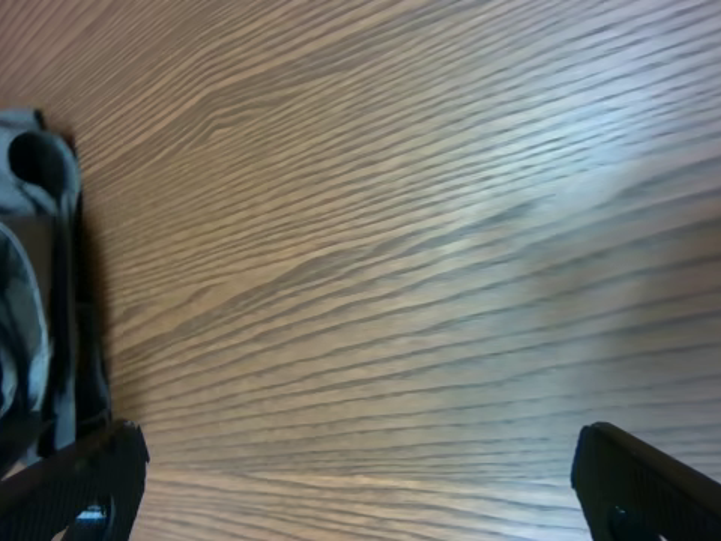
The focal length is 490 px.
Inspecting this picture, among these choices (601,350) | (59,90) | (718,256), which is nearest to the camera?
(718,256)

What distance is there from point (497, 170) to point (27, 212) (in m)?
0.315

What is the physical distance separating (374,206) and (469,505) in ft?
0.490

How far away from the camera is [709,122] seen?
16.2 centimetres

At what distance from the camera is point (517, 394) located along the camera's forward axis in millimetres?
211

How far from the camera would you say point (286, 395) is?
10.91 inches

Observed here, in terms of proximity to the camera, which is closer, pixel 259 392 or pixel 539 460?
pixel 539 460

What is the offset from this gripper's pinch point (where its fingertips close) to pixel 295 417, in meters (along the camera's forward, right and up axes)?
(0.182, -0.037, -0.049)

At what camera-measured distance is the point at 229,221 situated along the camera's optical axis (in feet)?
0.902

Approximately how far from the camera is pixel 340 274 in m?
0.245

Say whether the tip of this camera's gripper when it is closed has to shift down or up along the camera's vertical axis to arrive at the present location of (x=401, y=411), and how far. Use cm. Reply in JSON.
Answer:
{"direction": "down", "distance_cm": 3.5}

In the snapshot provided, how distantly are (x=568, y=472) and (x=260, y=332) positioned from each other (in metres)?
0.170

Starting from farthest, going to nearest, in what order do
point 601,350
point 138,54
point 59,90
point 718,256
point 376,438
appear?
point 59,90 → point 138,54 → point 376,438 → point 601,350 → point 718,256

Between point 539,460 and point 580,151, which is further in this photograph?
point 539,460

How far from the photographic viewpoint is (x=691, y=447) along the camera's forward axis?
0.596 ft

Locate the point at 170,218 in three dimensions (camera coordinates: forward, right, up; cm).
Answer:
(29.8, -11.7, 3.2)

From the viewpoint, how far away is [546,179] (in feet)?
0.623

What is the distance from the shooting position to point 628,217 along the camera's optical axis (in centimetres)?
17.8

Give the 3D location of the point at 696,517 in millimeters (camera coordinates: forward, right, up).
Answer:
(63, 43, -32)

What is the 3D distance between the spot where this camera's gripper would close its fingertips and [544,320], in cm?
13.0

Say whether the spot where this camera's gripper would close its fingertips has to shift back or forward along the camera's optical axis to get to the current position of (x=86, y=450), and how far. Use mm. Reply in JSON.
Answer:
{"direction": "back", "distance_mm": 18}

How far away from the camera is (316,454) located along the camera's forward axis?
0.899 ft

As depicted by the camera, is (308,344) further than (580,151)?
Yes

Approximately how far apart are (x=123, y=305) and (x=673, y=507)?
1.117ft

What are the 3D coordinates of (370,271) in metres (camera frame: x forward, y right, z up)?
(0.236, 0.005, 0.000)

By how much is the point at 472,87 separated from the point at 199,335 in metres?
0.214

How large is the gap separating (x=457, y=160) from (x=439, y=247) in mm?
38
